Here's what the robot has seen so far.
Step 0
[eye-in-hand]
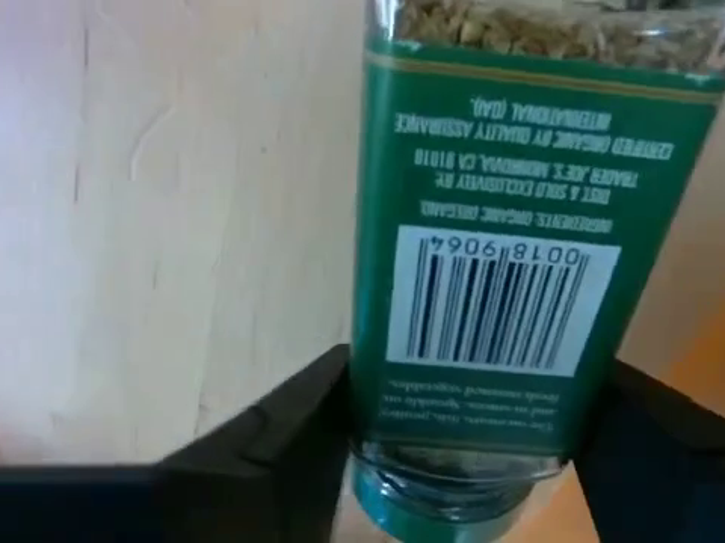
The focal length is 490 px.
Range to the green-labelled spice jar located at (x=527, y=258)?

2.6 inches

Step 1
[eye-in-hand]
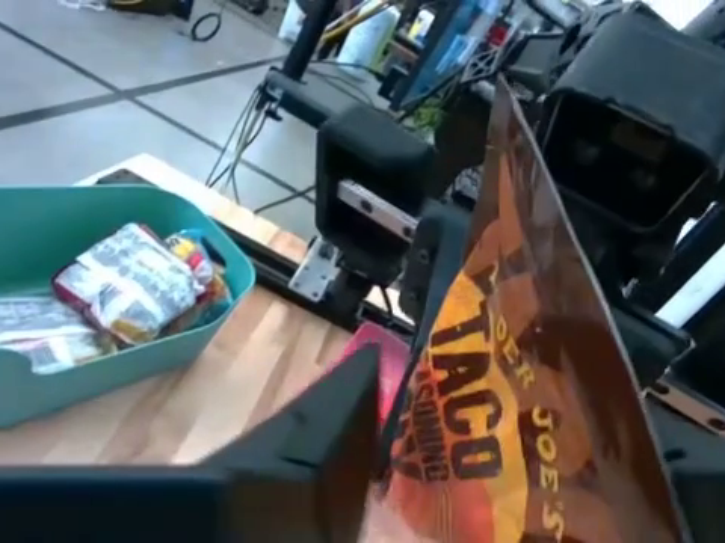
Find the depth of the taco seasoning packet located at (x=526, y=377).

3.1 inches

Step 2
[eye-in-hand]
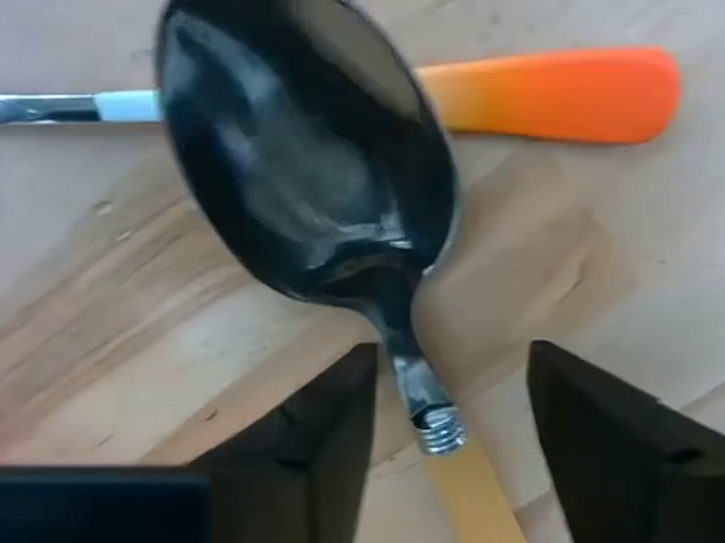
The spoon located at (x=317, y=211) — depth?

3.2 inches

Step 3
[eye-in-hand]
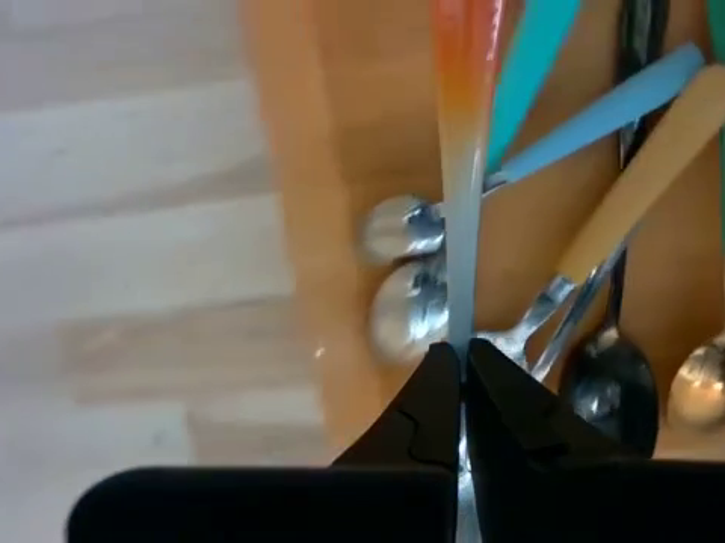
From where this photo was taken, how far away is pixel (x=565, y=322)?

8.1 inches

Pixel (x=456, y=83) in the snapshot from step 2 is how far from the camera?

3.1 inches

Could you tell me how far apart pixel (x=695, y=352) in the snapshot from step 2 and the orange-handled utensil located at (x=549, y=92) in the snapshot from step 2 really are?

3.0 inches

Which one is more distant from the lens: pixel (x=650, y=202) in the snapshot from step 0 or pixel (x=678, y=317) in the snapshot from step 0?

Pixel (x=678, y=317) in the snapshot from step 0

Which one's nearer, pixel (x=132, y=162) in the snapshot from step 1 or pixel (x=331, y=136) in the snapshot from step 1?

Pixel (x=331, y=136) in the snapshot from step 1

